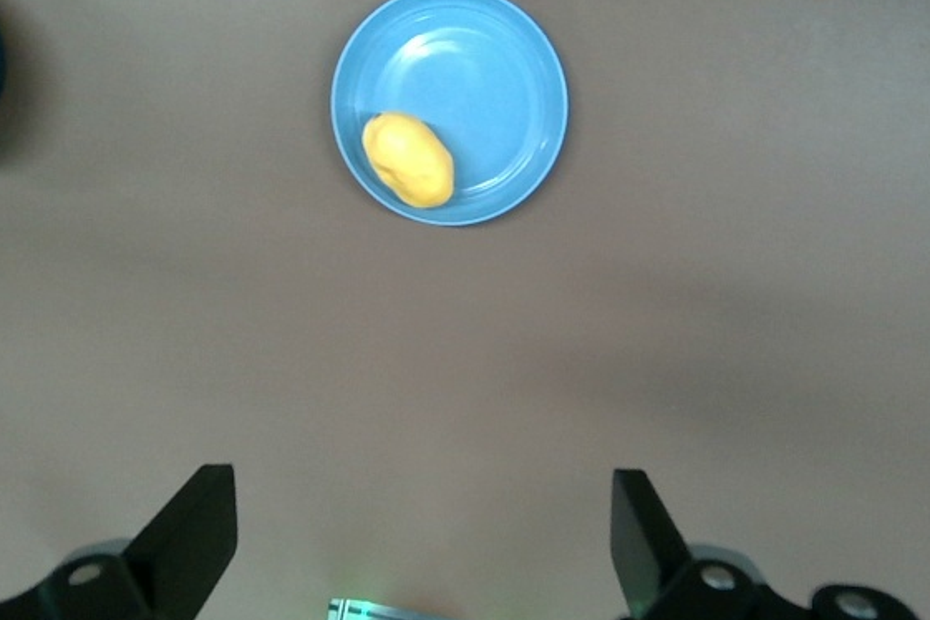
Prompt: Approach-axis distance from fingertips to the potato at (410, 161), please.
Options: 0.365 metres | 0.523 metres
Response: 0.365 metres

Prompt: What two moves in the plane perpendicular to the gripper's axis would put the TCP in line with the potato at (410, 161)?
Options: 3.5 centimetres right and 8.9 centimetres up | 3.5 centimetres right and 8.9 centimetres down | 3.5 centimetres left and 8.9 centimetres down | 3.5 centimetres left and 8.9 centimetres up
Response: 3.5 centimetres left and 8.9 centimetres up

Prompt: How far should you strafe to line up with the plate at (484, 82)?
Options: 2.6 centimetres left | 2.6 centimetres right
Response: 2.6 centimetres right

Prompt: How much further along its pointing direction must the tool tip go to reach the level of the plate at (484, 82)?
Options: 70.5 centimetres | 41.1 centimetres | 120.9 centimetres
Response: 41.1 centimetres

